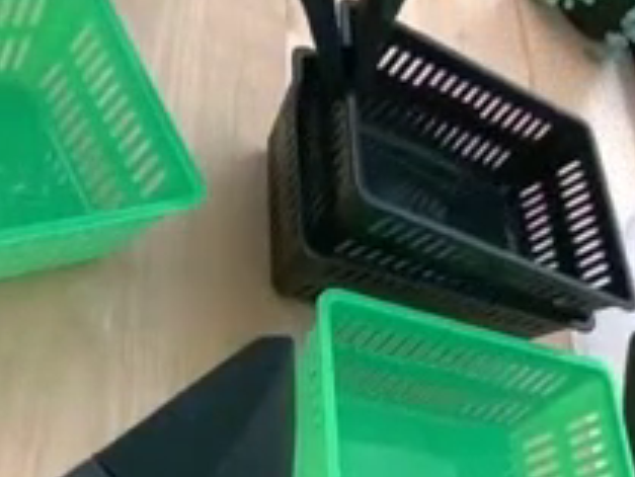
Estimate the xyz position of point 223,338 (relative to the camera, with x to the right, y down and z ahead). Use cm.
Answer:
(-3.7, 4.0, 40.2)

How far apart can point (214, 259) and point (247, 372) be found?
1.077 feet

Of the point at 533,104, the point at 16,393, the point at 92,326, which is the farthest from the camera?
the point at 533,104

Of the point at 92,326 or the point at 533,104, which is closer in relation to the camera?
the point at 92,326

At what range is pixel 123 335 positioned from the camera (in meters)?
0.378

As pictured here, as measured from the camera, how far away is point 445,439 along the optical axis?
1.411ft

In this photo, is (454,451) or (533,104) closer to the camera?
(454,451)

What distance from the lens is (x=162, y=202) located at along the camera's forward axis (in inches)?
13.86

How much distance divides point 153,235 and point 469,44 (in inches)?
11.37

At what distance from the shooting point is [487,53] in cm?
61.9

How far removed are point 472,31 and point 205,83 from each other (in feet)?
0.732

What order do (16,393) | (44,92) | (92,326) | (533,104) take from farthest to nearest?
(533,104), (44,92), (92,326), (16,393)

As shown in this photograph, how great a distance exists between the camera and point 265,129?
1.567ft

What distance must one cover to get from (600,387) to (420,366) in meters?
0.083

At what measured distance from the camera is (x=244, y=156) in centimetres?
46.2

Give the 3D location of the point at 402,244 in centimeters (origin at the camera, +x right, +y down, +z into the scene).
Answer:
(3.4, 0.2, 38.5)

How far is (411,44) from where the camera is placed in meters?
0.436

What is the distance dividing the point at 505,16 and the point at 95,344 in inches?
15.81

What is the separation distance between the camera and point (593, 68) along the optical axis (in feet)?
2.238

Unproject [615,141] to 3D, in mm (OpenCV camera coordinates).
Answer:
(199, -65, 645)

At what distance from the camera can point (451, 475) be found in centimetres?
42.3

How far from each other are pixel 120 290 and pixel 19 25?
0.111 m
